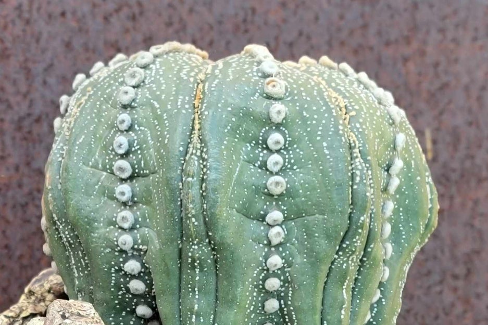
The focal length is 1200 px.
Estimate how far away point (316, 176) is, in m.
0.305
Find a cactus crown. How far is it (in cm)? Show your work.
Position in the image: (238, 213)
Edge pixels: (54, 126), (401, 288)
Size in the image = √((401 − 54)² + (288 − 126)²) = 383 px
Physical size ≈ 9.9 cm
Distance = focal length × physical size ÷ size in the image = 1200 × 9.9 ÷ 383 = 31.0 cm
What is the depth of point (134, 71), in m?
0.315
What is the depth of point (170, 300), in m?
0.311
